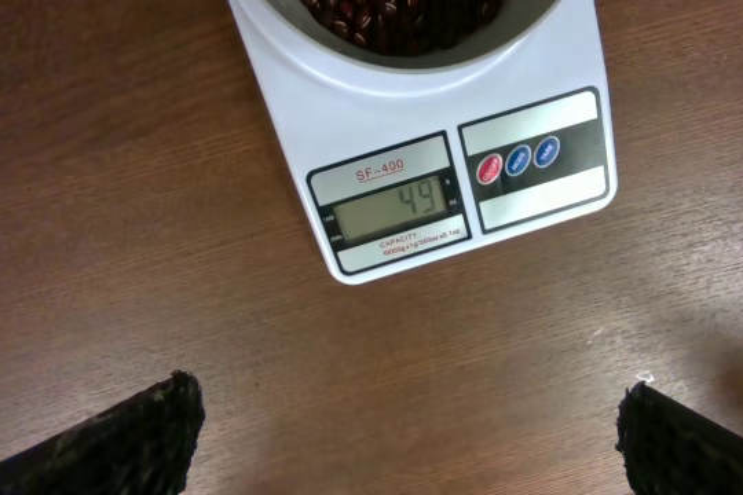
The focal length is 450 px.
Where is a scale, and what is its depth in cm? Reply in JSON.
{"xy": [447, 146], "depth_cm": 20.9}
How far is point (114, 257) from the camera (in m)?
0.230
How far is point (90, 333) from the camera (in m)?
0.238
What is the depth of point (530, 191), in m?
0.222
